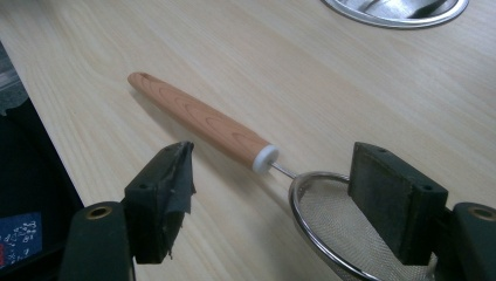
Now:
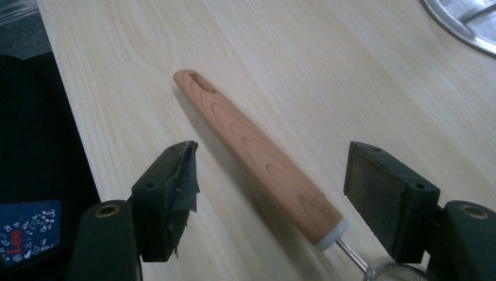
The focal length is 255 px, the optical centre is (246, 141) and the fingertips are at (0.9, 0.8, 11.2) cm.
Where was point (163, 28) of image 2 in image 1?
[117, 50]
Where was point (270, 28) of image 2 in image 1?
[205, 36]
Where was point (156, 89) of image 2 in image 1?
[115, 94]
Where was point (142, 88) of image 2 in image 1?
[103, 96]
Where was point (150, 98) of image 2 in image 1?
[111, 102]
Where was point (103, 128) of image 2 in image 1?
[72, 131]
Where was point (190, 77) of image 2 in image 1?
[140, 76]
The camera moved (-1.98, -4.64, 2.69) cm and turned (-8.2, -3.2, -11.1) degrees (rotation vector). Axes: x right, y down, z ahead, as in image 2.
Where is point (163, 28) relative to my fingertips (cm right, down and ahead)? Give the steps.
Same point in image 1: (117, 50)
Lens distortion: small
Without the rotation = (117, 50) rotated by (8.2, 3.2, 11.1) degrees = (150, -14)
Disparity in y = -14 - 28 = -42 px
Pixels from centre = -14 - 141 = -155 px
Depth = (focal length * move down - pixels from centre * move ahead) / disparity = (255 * (-4.64) - (-155) * 2.69) / (-42) = (-1183.2 - (-416.95)) / (-42) = -766.25 / (-42) = 18.2 cm
Right of the camera = (x - centre x) * depth / focal length = (163 - 246) * 18.2 / 255 = -5.9 cm
Down from the camera = (y - centre y) * depth / focal length = (28 - 141) * 18.2 / 255 = -8.1 cm
Offset = (right, down, depth) - fingertips = (-5.9, -8.1, 18.2) - (0.9, 0.8, 11.2) = (-6.8, -8.9, 7.0) cm
If I closed now, would that point be between the fingertips? no
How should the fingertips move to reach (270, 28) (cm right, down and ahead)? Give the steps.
Same point in image 1: (205, 36)
Lens distortion: small
Without the rotation = (205, 36) rotated by (8.2, 3.2, 11.1) degrees = (243, -14)
Disparity in y = -14 - 28 = -42 px
Pixels from centre = -14 - 141 = -155 px
Depth = (focal length * move down - pixels from centre * move ahead) / disparity = (255 * (-4.64) - (-155) * 2.69) / (-42) = (-1183.2 - (-416.95)) / (-42) = -766.25 / (-42) = 18.2 cm
Right of the camera = (x - centre x) * depth / focal length = (270 - 246) * 18.2 / 255 = 1.7 cm
Down from the camera = (y - centre y) * depth / focal length = (28 - 141) * 18.2 / 255 = -8.1 cm
Offset = (right, down, depth) - fingertips = (1.7, -8.1, 18.2) - (0.9, 0.8, 11.2) = (0.8, -8.9, 7.0) cm
If I closed now, would that point be between the fingertips? no
